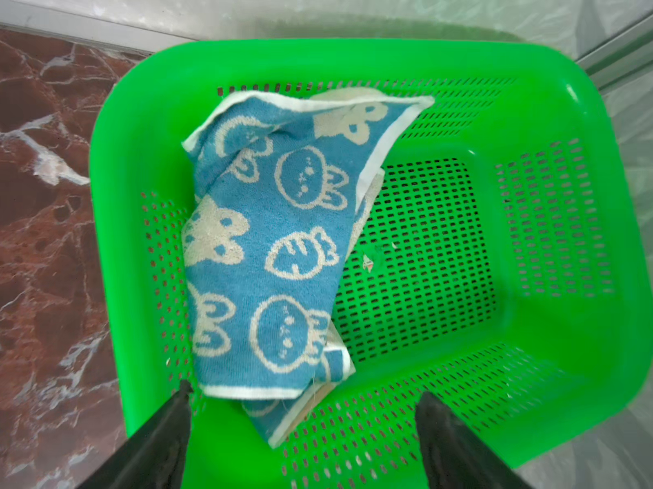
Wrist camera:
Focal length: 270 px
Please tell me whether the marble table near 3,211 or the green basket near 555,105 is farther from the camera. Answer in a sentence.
Given the marble table near 3,211 and the green basket near 555,105, the farther one from the lens is the green basket.
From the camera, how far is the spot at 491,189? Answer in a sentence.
The spot at 491,189 appears at a camera distance of 31.8 centimetres.
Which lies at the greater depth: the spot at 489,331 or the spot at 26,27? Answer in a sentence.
Ranking the spot at 489,331 and the spot at 26,27 by depth, the farther comes out as the spot at 489,331.
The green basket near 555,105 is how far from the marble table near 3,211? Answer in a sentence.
The 3D distance between the marble table near 3,211 and the green basket near 555,105 comes to 44.7 centimetres.
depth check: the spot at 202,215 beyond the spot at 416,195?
Nope.
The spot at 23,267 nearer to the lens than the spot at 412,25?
Yep.
